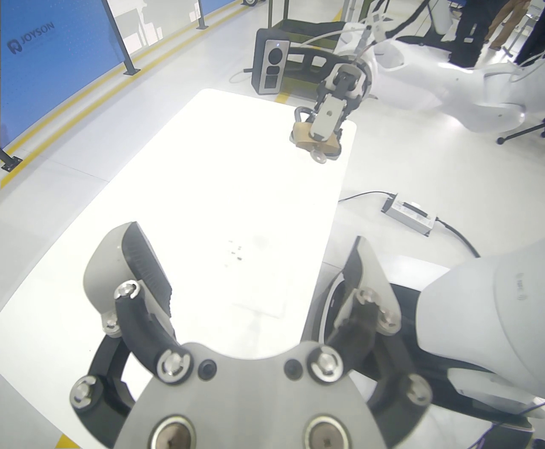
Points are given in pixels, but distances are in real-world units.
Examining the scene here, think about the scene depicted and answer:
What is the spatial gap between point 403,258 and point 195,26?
3748 mm

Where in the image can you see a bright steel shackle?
[300,113]

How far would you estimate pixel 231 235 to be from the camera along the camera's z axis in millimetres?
466

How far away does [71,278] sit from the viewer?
1.343 feet

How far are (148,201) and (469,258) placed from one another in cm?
157.1

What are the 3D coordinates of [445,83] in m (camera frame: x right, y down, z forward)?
(0.319, -0.243, 0.315)

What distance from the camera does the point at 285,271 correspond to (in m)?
0.427

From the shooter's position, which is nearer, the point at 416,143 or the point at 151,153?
the point at 151,153

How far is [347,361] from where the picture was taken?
0.202ft

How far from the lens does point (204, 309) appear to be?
388mm

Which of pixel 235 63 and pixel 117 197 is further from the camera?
pixel 235 63

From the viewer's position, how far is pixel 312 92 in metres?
1.731

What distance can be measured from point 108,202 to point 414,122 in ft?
7.429

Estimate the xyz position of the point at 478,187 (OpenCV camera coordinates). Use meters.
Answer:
(1.552, -0.274, 1.324)

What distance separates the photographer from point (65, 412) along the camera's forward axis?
297mm

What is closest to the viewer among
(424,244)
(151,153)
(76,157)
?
(151,153)

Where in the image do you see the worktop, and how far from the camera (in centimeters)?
[204,170], 56.4 centimeters

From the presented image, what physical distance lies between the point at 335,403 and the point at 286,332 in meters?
0.355

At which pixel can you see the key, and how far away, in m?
(319, 158), 0.204 m

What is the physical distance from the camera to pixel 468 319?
292 millimetres

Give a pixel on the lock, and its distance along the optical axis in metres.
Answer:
(304, 132), 0.206 metres
